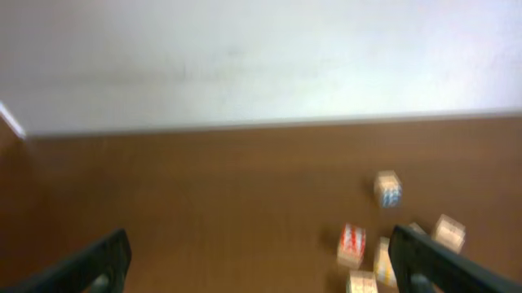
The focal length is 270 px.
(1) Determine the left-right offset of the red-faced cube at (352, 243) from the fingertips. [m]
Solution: 0.124 m to the right
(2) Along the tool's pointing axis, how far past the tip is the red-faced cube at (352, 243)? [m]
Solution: 0.195 m
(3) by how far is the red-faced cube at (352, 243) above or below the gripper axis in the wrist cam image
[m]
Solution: 0.205 m down
